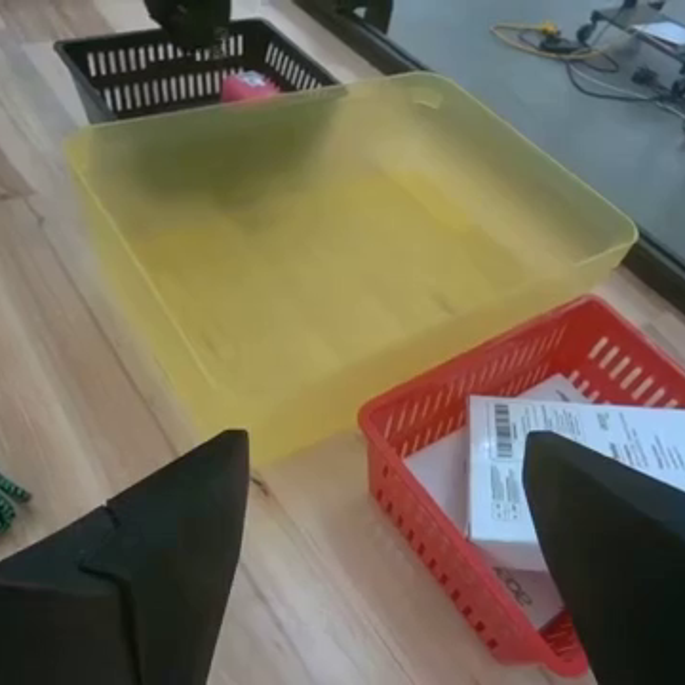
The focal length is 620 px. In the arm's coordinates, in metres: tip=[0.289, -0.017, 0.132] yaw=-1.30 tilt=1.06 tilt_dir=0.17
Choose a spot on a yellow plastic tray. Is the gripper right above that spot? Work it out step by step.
Yellow plastic tray: pixel (339, 227)
Where the gripper would land: (282, 661)
Error right in the image ≈ 0.022 m
Error up in the image ≈ 0.256 m
Image right, in the arm's axes = (cos(yaw), sin(yaw)) = (cos(-1.30), sin(-1.30)) = (0.267, -0.964)
Image up, in the arm's axes = (-sin(yaw), cos(yaw)) = (0.964, 0.267)
Move = error right × image right + error up × image up = 0.022 × (0.267, -0.964) + 0.256 × (0.964, 0.267) = (0.253, 0.047) m
Goal = tip + move = (0.289, -0.017) + (0.253, 0.047) = (0.542, 0.030) m
Distance to move = √(0.253² + 0.047²) = 0.257 m
Lined up (within 0.02 m)? 0.257 ≥ 0.02, so no
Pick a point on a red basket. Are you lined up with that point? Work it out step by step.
Red basket: pixel (581, 343)
Where the gripper would land: (282, 661)
Error right in the image ≈ 0.138 m
Error up in the image ≈ 0.144 m
Image right, in the arm's axes = (cos(yaw), sin(yaw)) = (cos(-1.30), sin(-1.30)) = (0.267, -0.964)
Image up, in the arm's axes = (-sin(yaw), cos(yaw)) = (0.964, 0.267)
Move = error right × image right + error up × image up = 0.138 × (0.267, -0.964) + 0.144 × (0.964, 0.267) = (0.176, -0.095) m
Goal = tip + move = (0.289, -0.017) + (0.176, -0.095) = (0.465, -0.112) m
Distance to move = √(0.176² + (-0.095)²) = 0.200 m
Lined up (within 0.02 m)? 0.200 ≥ 0.02, so no
